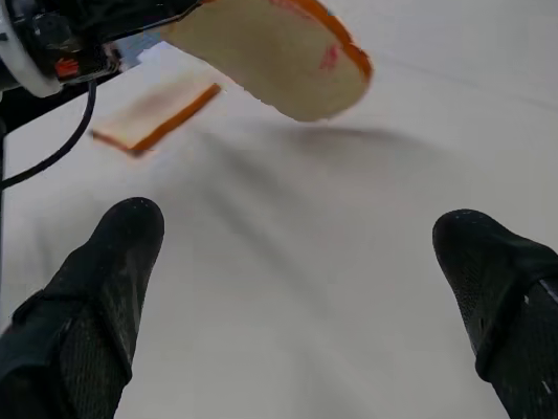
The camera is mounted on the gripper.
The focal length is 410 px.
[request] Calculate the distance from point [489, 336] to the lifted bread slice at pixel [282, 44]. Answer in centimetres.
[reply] 22.9 centimetres
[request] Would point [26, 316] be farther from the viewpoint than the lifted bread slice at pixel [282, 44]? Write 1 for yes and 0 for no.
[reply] 0
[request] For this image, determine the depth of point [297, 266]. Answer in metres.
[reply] 0.243 metres
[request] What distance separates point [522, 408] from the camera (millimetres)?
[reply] 73 millimetres
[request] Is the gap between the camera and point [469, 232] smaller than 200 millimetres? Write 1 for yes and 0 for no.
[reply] 1
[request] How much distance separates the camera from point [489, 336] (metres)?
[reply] 0.080 metres
